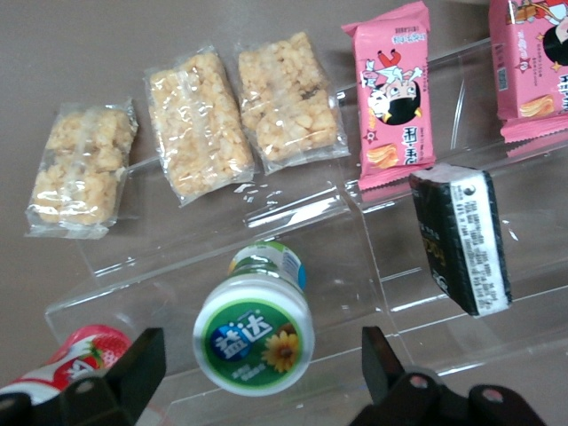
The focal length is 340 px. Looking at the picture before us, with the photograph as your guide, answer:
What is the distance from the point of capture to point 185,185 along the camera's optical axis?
263 mm

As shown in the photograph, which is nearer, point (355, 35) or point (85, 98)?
point (355, 35)

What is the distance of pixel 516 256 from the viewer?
1.019 feet

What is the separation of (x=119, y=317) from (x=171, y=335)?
0.055 metres

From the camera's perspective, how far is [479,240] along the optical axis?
0.551 ft

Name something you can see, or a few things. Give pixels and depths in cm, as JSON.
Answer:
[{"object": "green gum", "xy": [255, 333], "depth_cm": 15.1}]

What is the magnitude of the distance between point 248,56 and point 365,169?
0.426 ft

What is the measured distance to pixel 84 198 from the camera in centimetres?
26.1

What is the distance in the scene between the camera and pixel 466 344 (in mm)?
327

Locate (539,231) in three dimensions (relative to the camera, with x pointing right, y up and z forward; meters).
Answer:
(0.227, -0.016, 0.306)

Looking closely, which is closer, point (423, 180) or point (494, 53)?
point (423, 180)

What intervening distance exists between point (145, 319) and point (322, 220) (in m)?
0.197

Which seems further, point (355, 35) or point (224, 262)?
point (224, 262)

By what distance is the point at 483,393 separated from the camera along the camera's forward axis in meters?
0.090

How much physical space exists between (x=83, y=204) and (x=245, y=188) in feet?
0.422

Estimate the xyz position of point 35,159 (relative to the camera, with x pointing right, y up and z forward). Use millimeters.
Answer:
(-232, 50, 312)

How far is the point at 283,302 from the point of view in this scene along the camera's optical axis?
5.90 inches

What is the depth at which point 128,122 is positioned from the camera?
0.290 meters
